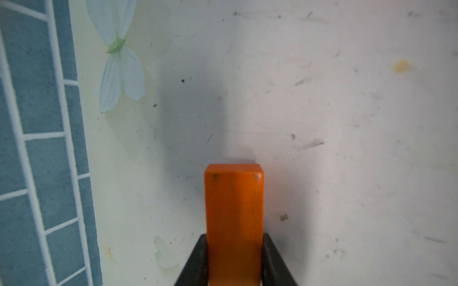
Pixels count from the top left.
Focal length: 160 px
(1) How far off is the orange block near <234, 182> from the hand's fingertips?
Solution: 4.1 cm.
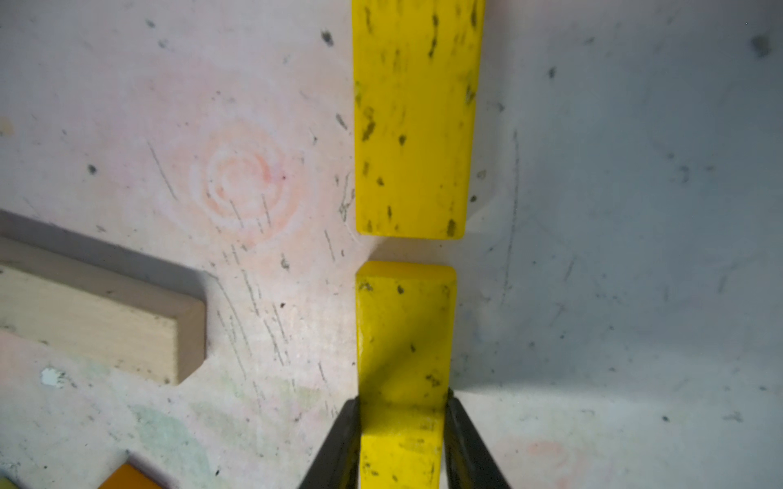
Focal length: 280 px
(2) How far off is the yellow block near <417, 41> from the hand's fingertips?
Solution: 10.1 cm.
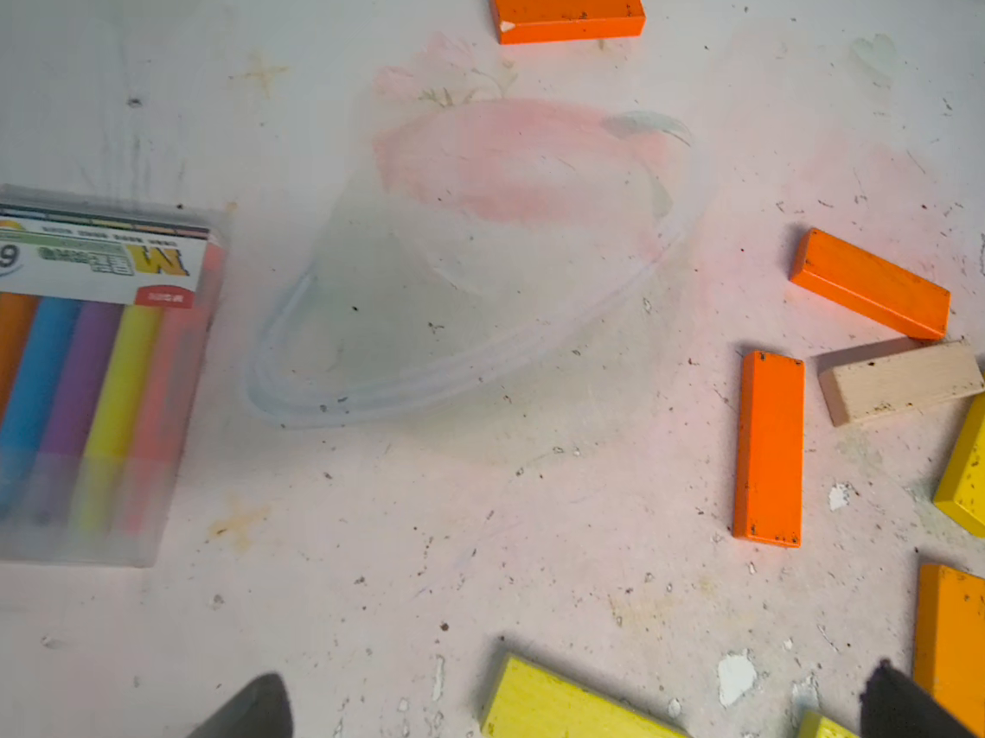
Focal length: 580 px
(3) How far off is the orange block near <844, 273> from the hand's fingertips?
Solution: 28.2 cm.
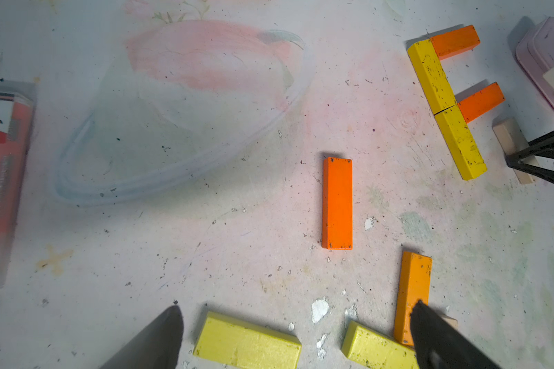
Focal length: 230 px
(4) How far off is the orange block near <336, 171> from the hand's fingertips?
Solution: 16.2 cm.
